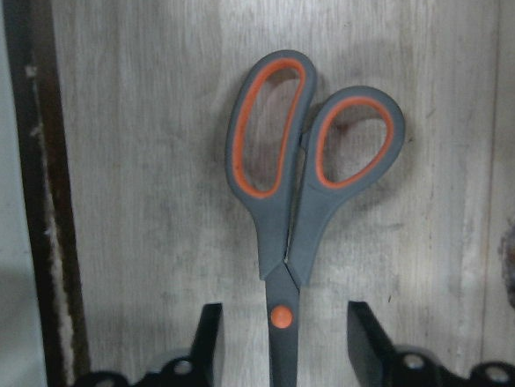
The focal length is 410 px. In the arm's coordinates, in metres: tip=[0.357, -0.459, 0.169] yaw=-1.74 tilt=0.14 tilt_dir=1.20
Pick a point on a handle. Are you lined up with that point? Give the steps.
Handle: at (267, 205)
Going straight down, the gripper lands at: (290, 293)
Gap right in the picture ≈ -0.010 m
Gap up in the picture ≈ 0.041 m
Picture right, in the arm's axes = (cos(yaw), sin(yaw)) = (cos(-1.74), sin(-1.74)) = (-0.168, -0.986)
Picture up, in the arm's axes = (-sin(yaw), cos(yaw)) = (0.986, -0.168)
Move = gap right · picture right + gap up · picture up = -0.010 · (-0.168, -0.986) + 0.041 · (0.986, -0.168) = (0.042, 0.003) m
New position = tip + move = (0.357, -0.459) + (0.042, 0.003) = (0.399, -0.456) m
Distance to move = √(0.042² + 0.003²) = 0.042 m
Lined up (within 0.02 m)? 0.042 ≥ 0.02, so no
